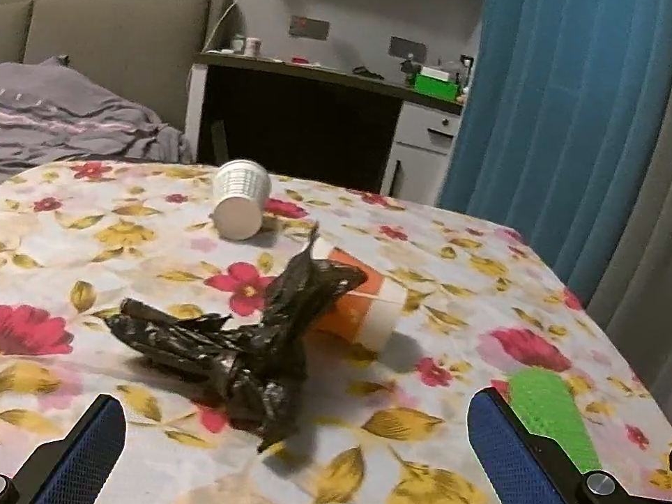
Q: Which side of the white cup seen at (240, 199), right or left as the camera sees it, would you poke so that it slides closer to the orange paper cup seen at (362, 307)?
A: left
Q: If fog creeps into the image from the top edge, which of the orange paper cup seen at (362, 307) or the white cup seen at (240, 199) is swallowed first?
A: the white cup
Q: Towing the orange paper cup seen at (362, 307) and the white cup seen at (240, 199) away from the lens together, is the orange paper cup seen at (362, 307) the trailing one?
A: yes
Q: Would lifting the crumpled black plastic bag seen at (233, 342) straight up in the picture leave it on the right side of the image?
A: no
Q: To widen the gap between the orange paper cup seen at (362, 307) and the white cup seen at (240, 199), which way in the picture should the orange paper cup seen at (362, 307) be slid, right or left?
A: right
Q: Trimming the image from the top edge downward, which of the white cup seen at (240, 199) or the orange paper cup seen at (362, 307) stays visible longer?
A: the orange paper cup
